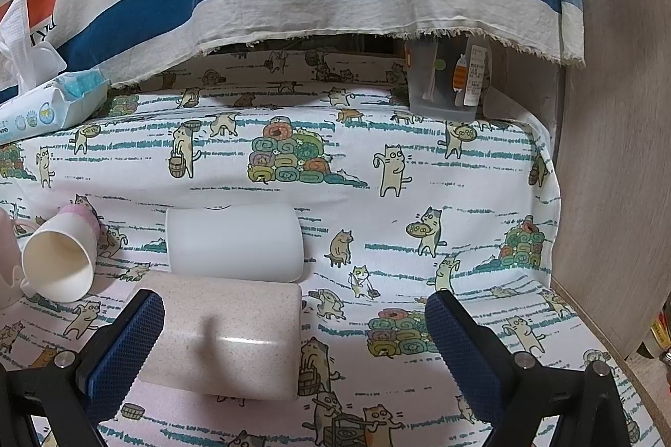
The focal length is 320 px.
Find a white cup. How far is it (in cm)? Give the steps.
Location: (256, 242)
Edges: (167, 243), (303, 243)
Size in pixels = 303 - 167 = 136 px
True size ≈ 11.0 cm
Distance from the camera = focal length × true size / size in pixels = 320 × 11.0 / 136 = 25.9 cm
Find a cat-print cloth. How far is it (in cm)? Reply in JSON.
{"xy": [407, 207], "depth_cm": 30.5}
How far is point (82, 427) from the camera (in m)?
0.04
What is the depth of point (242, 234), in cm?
24.9
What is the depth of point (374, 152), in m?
0.28
